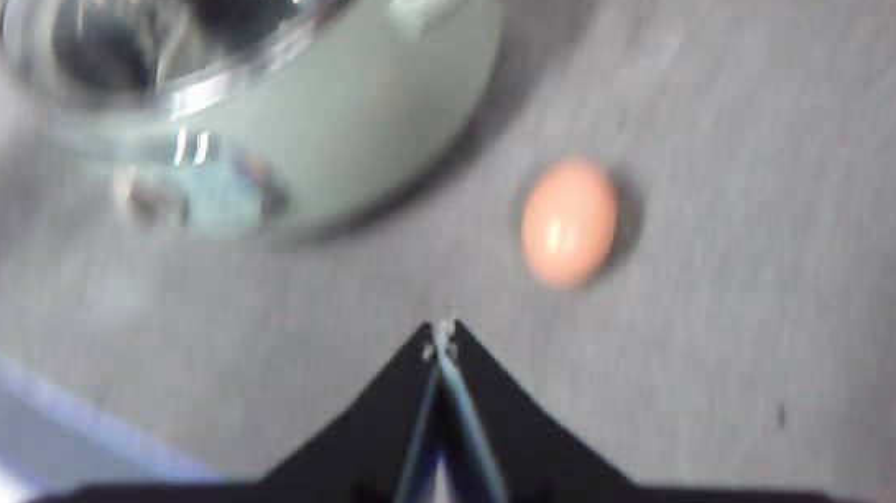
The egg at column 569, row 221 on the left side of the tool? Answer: No
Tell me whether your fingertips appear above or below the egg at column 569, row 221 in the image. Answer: Below
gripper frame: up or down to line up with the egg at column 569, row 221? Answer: Down
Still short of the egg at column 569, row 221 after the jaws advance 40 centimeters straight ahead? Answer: No
